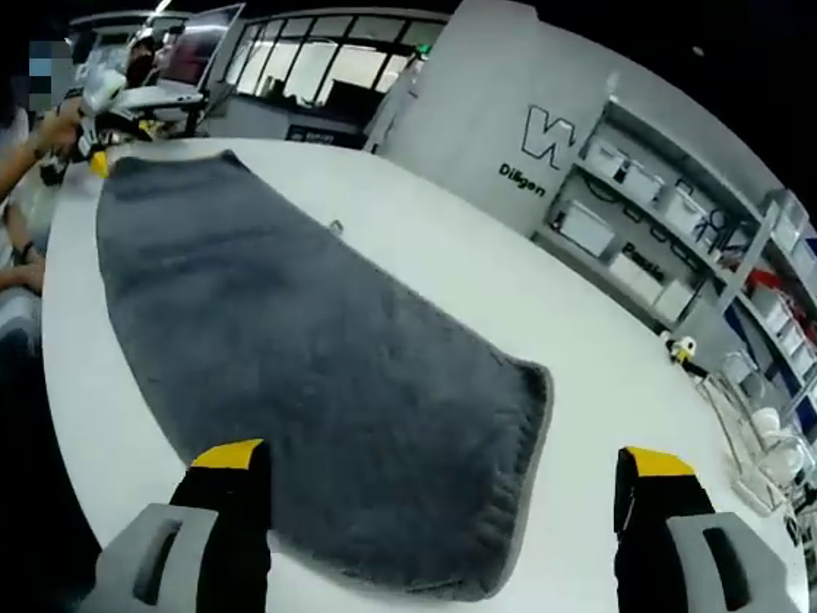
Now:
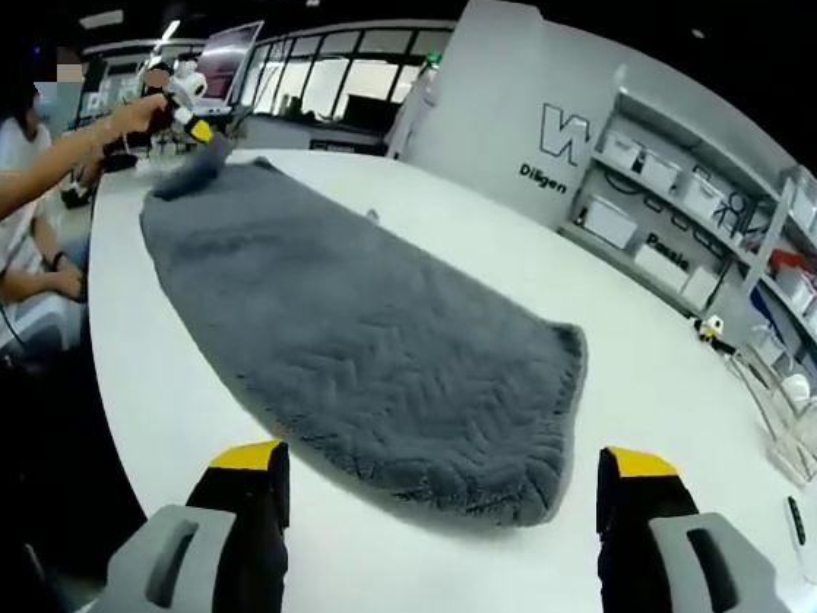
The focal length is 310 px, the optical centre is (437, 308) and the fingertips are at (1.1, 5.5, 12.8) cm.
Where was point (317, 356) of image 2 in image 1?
[262, 410]
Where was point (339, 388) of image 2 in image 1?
[284, 451]
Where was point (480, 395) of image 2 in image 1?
[433, 456]
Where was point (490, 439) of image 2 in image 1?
[439, 506]
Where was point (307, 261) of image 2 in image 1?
[261, 287]
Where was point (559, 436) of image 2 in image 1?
[514, 499]
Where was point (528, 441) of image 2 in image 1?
[479, 510]
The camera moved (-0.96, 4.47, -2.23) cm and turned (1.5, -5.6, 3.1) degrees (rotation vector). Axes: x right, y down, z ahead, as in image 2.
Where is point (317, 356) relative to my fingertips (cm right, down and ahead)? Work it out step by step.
Same point in image 1: (262, 410)
Lens distortion: too large to triangulate
Estimated depth ≈ 19.8 cm
Right of the camera ≈ -8.1 cm
Down from the camera ≈ 3.2 cm
Offset = (right, down, depth) − fingertips = (-8.1, 3.2, 19.8) − (1.1, 5.5, 12.8) = (-9.2, -2.3, 7.0) cm
Between the fingers? no
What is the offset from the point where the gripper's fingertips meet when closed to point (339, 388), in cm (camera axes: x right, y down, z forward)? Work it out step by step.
Same point in image 1: (284, 451)
Lens distortion: too large to triangulate
Estimated depth ≈ 18.3 cm
Right of the camera ≈ -6.1 cm
Down from the camera ≈ 5.0 cm
Offset = (right, down, depth) − fingertips = (-6.1, 5.0, 18.3) − (1.1, 5.5, 12.8) = (-7.2, -0.5, 5.5) cm
Between the fingers? no
